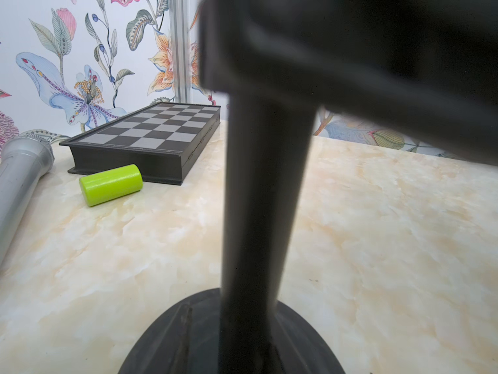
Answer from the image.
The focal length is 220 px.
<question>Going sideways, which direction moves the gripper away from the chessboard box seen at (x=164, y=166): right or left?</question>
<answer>right</answer>
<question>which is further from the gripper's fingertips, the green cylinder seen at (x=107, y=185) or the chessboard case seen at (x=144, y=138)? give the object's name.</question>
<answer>chessboard case</answer>
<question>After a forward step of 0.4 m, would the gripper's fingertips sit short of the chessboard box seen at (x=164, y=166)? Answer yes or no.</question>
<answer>no</answer>
